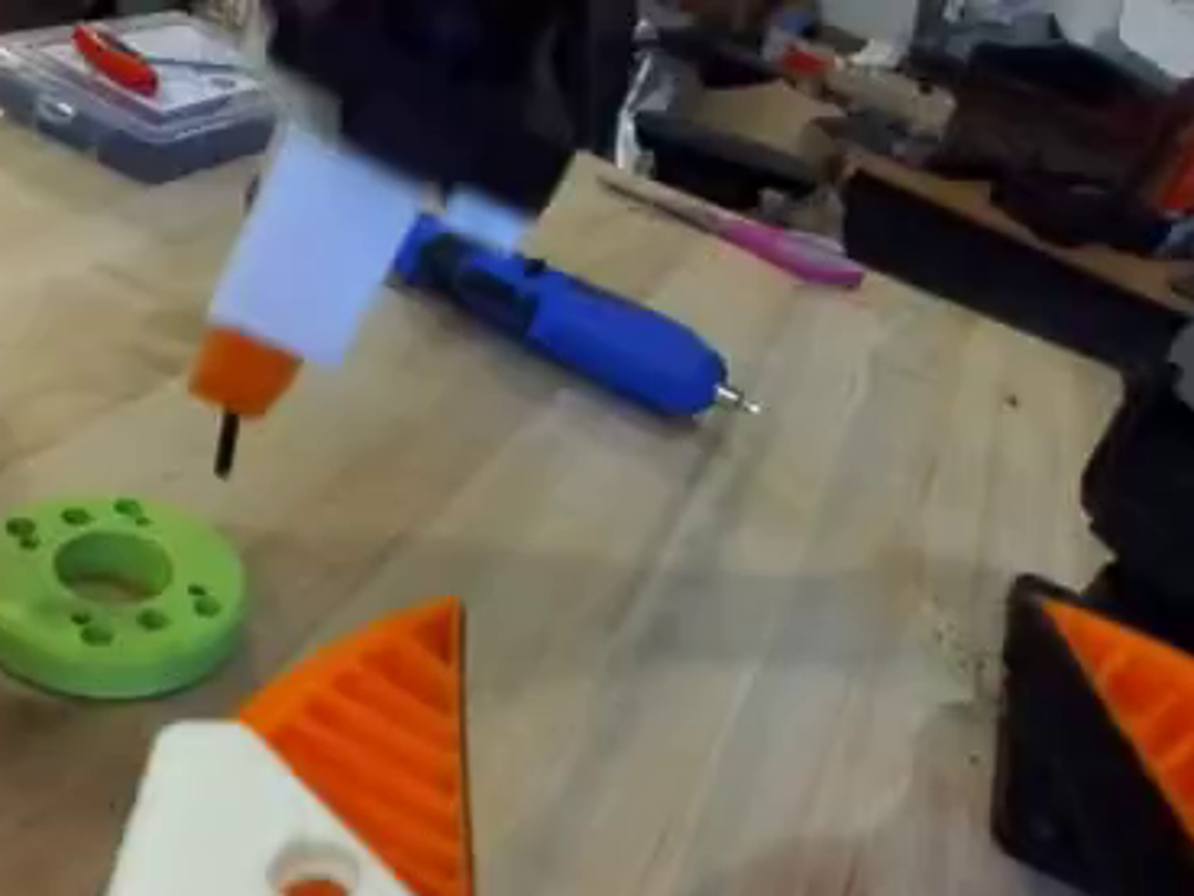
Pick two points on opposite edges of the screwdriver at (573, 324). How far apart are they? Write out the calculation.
Physical span ~ 4.5 cm
Edge pixels: (554, 363), (593, 285)
Apparent span = sqrt((593 - 554)**2 + (363 - 285)**2) = 87 px
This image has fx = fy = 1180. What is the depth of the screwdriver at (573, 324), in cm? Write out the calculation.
Depth = focal length * physical span / apparent span = 1180 * 4.5 / 87 = 61.0 cm
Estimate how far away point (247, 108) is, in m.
0.745
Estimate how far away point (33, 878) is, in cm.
31.4
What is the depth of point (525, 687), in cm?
42.6
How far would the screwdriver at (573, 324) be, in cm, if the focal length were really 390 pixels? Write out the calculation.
Depth = focal length * physical span / apparent span = 390 * 4.5 / 87 = 20.2 cm
